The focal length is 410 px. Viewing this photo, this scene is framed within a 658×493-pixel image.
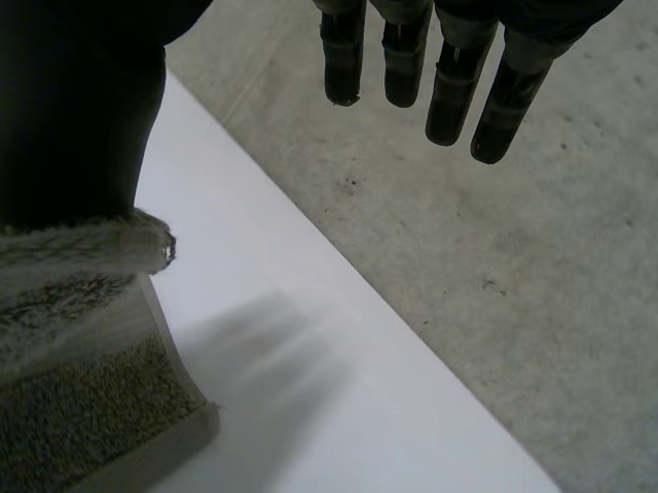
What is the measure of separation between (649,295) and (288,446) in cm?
38.2

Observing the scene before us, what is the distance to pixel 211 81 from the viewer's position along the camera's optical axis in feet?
1.934

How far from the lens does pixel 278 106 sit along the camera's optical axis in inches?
21.60

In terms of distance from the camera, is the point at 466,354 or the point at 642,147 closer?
the point at 642,147

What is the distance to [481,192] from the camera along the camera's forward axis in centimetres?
45.3

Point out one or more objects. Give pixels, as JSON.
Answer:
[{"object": "towel", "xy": [72, 412]}]

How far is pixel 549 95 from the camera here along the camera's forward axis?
1.361 feet

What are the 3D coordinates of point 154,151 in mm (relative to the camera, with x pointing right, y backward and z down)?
(-169, -400, -91)

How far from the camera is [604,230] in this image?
408 mm

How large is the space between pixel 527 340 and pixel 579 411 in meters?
0.090

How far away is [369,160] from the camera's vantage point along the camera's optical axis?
50.4 centimetres

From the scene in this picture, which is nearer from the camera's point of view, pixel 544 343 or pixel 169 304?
pixel 169 304

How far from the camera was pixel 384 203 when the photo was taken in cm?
50.2

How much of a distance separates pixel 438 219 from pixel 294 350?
0.250 m

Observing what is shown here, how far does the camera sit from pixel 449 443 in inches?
14.36

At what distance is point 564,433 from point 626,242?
0.219 metres

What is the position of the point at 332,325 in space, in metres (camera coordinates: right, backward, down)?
(0.007, -0.382, 0.077)

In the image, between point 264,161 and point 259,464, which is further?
point 264,161
